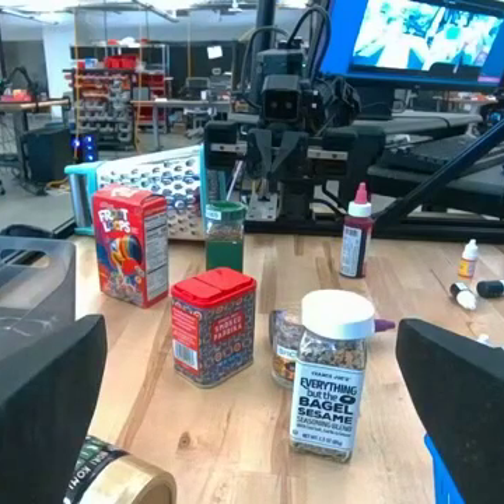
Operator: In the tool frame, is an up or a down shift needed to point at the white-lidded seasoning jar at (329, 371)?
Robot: down
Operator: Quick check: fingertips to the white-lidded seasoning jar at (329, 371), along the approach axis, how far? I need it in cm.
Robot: 16.2
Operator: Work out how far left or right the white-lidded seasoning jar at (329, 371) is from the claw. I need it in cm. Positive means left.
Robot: -6.8
